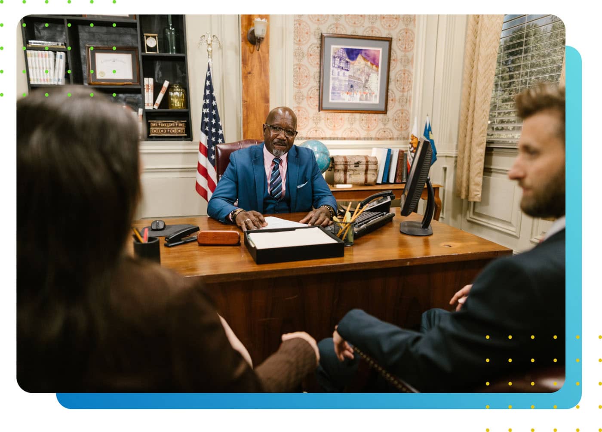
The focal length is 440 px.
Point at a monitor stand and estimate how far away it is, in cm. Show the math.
Location: (425, 219)
Edges: (413, 235), (430, 177)
Apparent span = √((430 − 413)² + (235 − 177)²) = 60 px
Real span ≈ 22.5 cm
Distance = focal length × real span / apparent span = 440 × 22.5 / 60 = 165.0 cm
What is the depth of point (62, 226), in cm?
87.5
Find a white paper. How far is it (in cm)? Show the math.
Location: (290, 238)
Edges: (250, 240), (335, 240)
Apparent span = 335 − 250 = 85 px
Real span ≈ 27.3 cm
Distance = focal length × real span / apparent span = 440 × 27.3 / 85 = 141.3 cm
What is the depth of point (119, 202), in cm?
88.4
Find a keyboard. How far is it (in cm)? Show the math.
Location: (367, 223)
Edges: (331, 232), (394, 215)
Apparent span = √((394 − 331)² + (232 − 215)²) = 65 px
Real span ≈ 25.3 cm
Distance = focal length × real span / apparent span = 440 × 25.3 / 65 = 171.3 cm
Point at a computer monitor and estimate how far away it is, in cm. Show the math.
Location: (417, 189)
Edges: (415, 234), (423, 137)
Apparent span = √((423 − 415)² + (234 − 137)²) = 97 px
Real span ≈ 34.1 cm
Distance = focal length × real span / apparent span = 440 × 34.1 / 97 = 154.7 cm
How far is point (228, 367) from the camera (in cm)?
99.5
